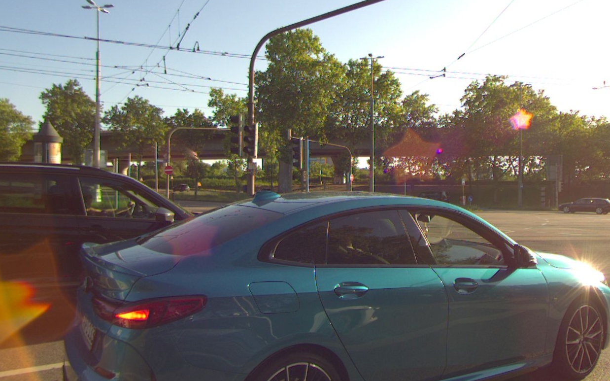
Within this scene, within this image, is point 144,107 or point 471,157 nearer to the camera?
point 471,157

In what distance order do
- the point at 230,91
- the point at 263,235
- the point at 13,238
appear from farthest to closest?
the point at 230,91, the point at 13,238, the point at 263,235

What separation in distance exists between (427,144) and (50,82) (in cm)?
5661

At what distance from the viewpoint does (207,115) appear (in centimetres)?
5870

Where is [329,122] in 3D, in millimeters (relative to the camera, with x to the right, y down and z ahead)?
(2890, -7465, 55920)

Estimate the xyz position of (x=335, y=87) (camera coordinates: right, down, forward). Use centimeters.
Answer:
(370, -1164, 5725)

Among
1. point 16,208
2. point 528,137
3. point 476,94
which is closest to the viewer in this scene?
point 16,208

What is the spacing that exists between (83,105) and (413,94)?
51.7 metres

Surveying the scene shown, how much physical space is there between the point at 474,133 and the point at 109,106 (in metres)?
54.5

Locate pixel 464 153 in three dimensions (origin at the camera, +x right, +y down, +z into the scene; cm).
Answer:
(2352, -527, 7035)

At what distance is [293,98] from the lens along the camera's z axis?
165 feet

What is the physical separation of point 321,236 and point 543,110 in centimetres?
7264

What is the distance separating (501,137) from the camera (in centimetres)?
6556

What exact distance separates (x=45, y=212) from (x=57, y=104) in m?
72.3

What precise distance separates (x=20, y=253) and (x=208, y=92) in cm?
5050

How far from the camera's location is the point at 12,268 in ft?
15.4

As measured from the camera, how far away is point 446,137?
73.1 meters

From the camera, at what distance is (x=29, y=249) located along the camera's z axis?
476 cm

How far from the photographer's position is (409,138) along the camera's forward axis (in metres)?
78.7

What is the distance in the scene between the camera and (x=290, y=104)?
50.8 m

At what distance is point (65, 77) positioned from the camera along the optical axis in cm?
6962

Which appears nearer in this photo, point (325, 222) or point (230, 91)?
point (325, 222)

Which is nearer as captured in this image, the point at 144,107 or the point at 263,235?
the point at 263,235
